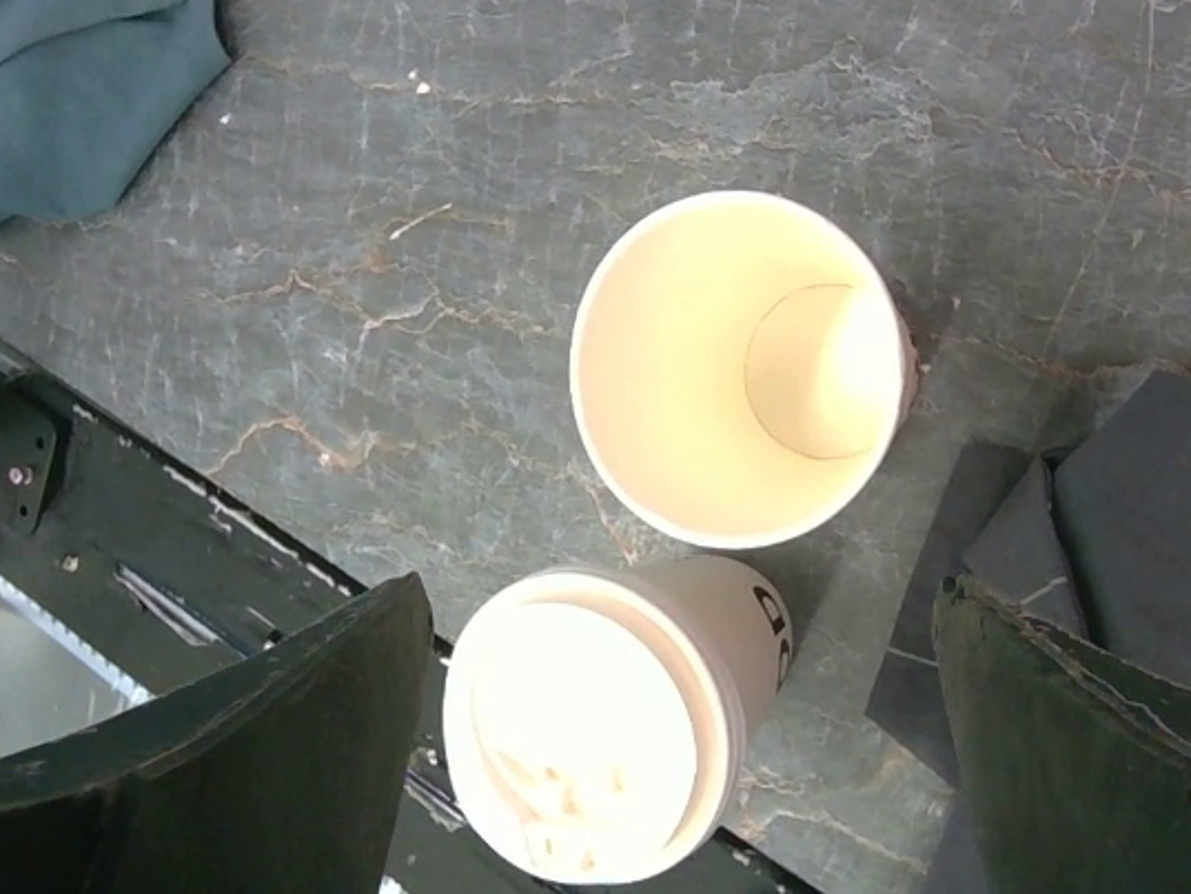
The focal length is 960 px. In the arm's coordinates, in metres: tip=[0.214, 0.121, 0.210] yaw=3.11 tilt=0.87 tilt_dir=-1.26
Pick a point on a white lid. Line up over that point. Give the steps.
White lid: pixel (573, 753)
Where the gripper would land: (821, 529)
Error right in the image: about -0.069 m
Error up in the image: about -0.065 m
Image right, in the arm's axes = (cos(yaw), sin(yaw)) = (cos(3.11), sin(3.11)) = (-1.000, 0.032)
Image up, in the arm's axes = (-sin(yaw), cos(yaw)) = (-0.032, -1.000)
Move = error right * image right + error up * image up = -0.069 * (-1.000, 0.032) + (-0.065) * (-0.032, -1.000) = (0.071, 0.063) m
Target = tip + move = (0.214, 0.121) + (0.071, 0.063) = (0.285, 0.184) m
Distance to move = sqrt(0.071^2 + 0.063^2) = 0.095 m
Lined up before moving (within 0.02 m)? 0.095 >= 0.02, so no
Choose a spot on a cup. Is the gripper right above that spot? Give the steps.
Cup: pixel (619, 664)
Where the gripper would land: (821, 529)
Error right in the image: about -0.052 m
Error up in the image: about -0.037 m
Image right, in the arm's axes = (cos(yaw), sin(yaw)) = (cos(3.11), sin(3.11)) = (-1.000, 0.032)
Image up, in the arm's axes = (-sin(yaw), cos(yaw)) = (-0.032, -1.000)
Move = error right * image right + error up * image up = -0.052 * (-1.000, 0.032) + (-0.037) * (-0.032, -1.000) = (0.053, 0.035) m
Target = tip + move = (0.214, 0.121) + (0.053, 0.035) = (0.267, 0.156) m
Distance to move = sqrt(0.053^2 + 0.035^2) = 0.064 m
Lined up (within 0.02 m)? 0.064 >= 0.02, so no
